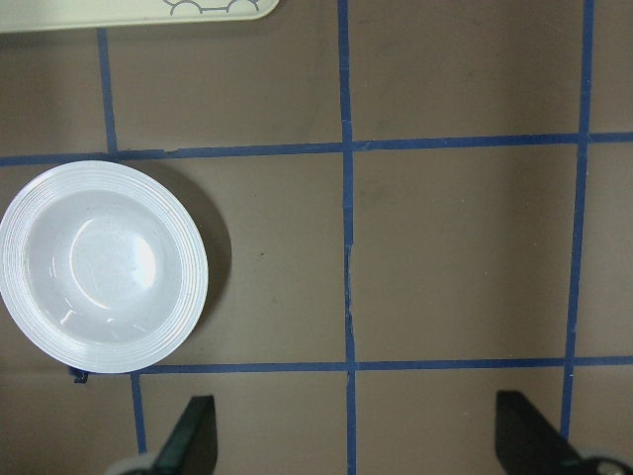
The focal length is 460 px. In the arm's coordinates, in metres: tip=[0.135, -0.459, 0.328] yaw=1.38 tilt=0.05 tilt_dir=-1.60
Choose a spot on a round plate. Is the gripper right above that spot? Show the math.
Round plate: at (104, 279)
Spot straight below the gripper: (345, 260)
Error right in the picture ≈ -0.260 m
Error up in the picture ≈ -0.016 m
Picture right, in the arm's axes = (cos(yaw), sin(yaw)) = (cos(1.38), sin(1.38)) = (0.190, 0.982)
Picture up, in the arm's axes = (-sin(yaw), cos(yaw)) = (-0.982, 0.190)
Move = error right × picture right + error up × picture up = -0.260 × (0.190, 0.982) + (-0.016) × (-0.982, 0.190) = (-0.034, -0.258) m
New position = tip + move = (0.135, -0.459) + (-0.034, -0.258) = (0.101, -0.717) m
Distance to move = √((-0.034)² + (-0.258)²) = 0.260 m
Lined up (within 0.02 m)? 0.260 ≥ 0.02, so no
